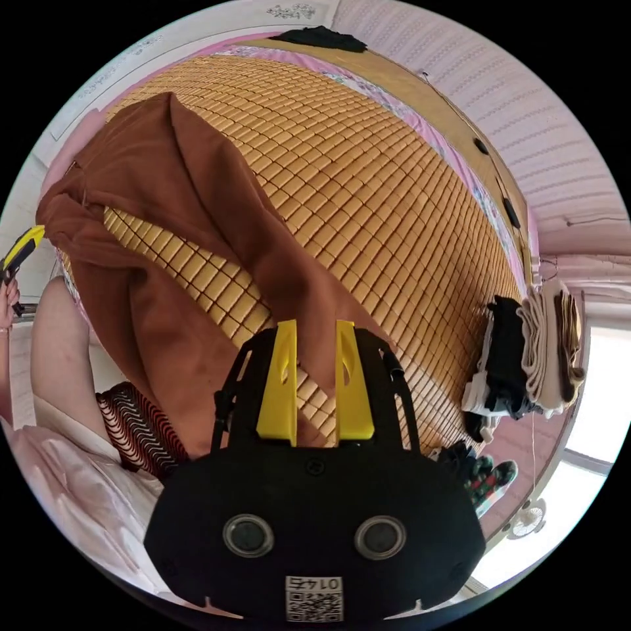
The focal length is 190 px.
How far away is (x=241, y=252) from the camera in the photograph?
214 mm

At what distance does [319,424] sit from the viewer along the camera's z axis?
25.5cm

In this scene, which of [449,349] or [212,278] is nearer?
[212,278]

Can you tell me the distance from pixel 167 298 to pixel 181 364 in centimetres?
8.0

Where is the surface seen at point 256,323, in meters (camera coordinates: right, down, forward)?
(-0.078, 0.000, 0.226)

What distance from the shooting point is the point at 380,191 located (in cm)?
26.4

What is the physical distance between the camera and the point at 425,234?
0.948 ft

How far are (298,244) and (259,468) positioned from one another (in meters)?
0.232

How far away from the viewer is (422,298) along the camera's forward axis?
11.56 inches

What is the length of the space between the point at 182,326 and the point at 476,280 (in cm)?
56.9

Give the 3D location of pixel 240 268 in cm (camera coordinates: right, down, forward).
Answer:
(-9.9, -7.0, 22.0)

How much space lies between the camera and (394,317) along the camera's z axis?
0.276 metres

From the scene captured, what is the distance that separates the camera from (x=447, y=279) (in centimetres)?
30.8

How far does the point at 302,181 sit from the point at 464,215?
0.404 m

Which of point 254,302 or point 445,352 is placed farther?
point 445,352

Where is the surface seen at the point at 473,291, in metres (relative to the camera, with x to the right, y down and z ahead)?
(0.359, -0.072, 0.334)

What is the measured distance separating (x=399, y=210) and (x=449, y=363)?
1.024ft

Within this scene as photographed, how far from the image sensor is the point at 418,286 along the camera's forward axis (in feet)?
0.953

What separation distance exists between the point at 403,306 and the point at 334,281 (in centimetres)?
12.6

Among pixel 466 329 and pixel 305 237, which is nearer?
pixel 305 237

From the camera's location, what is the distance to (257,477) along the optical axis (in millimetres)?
41
